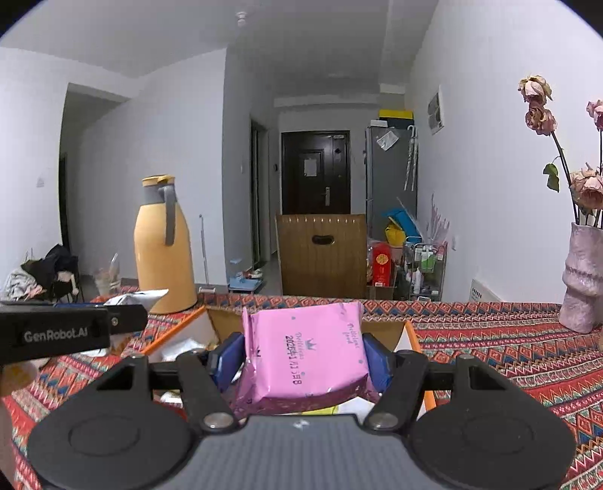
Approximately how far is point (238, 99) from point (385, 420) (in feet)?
11.379

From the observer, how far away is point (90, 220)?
3.004 meters

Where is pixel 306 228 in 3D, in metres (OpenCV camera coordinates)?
(0.013, -0.183, 1.177)

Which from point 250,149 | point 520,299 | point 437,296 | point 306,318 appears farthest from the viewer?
point 250,149

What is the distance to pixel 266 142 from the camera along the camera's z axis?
383.3 cm

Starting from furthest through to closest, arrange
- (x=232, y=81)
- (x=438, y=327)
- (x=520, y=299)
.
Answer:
(x=232, y=81)
(x=520, y=299)
(x=438, y=327)

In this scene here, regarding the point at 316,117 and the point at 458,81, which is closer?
the point at 458,81

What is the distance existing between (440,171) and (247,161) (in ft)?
7.552

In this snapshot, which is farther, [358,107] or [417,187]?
[358,107]

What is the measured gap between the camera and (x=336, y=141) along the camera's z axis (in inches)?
172.60

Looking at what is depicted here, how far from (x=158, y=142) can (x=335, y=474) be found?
132.68 inches

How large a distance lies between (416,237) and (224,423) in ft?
8.441

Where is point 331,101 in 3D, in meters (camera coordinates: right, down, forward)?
(0.459, -2.751, 3.933)

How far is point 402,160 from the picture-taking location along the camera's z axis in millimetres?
2703

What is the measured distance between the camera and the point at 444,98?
5.212 ft

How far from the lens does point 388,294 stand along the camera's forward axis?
191.7 centimetres

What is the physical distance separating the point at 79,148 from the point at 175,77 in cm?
183.7

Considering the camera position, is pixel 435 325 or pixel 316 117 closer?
pixel 435 325

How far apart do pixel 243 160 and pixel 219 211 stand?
2.763 feet

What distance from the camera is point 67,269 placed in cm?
181.5

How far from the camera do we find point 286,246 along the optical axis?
1.160 m

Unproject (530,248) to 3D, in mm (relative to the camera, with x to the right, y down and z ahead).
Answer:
(864, -88, 805)

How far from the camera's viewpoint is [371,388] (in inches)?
4.28
